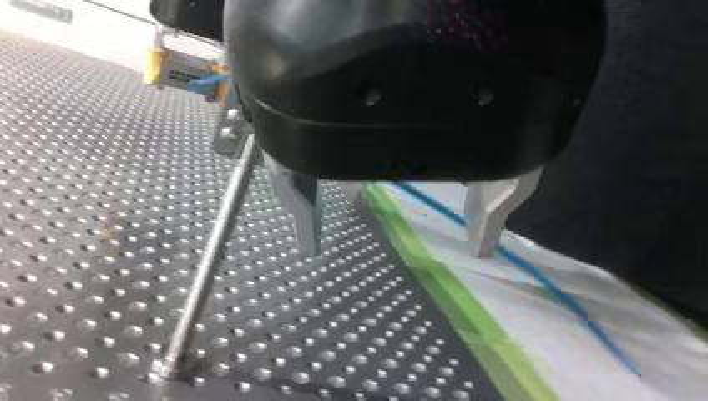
Tell me how far into the scene the point at (40, 318) sits, measured from the camera. Use centimeters.
=> 22.4 cm
How far does the point at (62, 71) lie from the point of view of this shot (centimeters)?
=> 60.0 cm
For this photo, is the point at (460, 234) or the point at (373, 366) closer to the camera?
=> the point at (373, 366)
Tell me the distance from the camera to the point at (368, 348). Use centimeters.
=> 30.1 cm
Give me the range from the camera to the point at (116, 258). Use centimeters.
=> 28.6 cm
